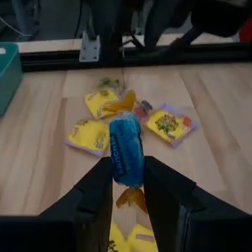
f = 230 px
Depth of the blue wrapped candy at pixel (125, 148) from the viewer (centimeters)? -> 9.9
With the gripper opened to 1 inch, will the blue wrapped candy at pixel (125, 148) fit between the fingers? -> yep
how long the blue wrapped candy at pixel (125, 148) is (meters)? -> 0.031
